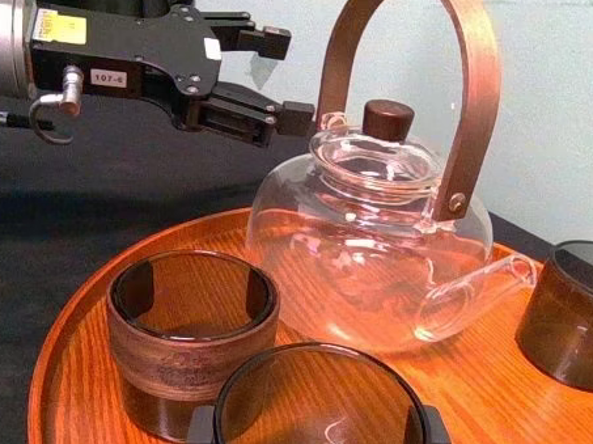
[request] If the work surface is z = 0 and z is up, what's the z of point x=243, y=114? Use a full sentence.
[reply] Measured up from the work surface, point x=243, y=114 is at 110 millimetres.
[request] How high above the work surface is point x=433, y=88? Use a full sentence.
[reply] Point x=433, y=88 is 80 millimetres above the work surface.
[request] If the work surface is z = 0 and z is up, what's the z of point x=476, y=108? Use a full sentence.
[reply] Measured up from the work surface, point x=476, y=108 is at 140 millimetres.
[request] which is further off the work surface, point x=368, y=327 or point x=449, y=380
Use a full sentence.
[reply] The one that's higher is point x=368, y=327.
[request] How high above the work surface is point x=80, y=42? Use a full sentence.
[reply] Relative to the work surface, the height of point x=80, y=42 is 136 millimetres.
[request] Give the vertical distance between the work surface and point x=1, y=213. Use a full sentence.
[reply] Relative to the work surface, the height of point x=1, y=213 is 0 millimetres.
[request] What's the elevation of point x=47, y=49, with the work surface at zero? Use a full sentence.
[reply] Relative to the work surface, the height of point x=47, y=49 is 134 millimetres.
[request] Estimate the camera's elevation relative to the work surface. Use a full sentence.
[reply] The lens's height over the work surface is 192 millimetres.
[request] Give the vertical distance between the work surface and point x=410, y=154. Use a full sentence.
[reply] Measured up from the work surface, point x=410, y=154 is at 103 millimetres.
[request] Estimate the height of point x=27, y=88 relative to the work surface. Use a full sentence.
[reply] Point x=27, y=88 is 113 millimetres above the work surface.
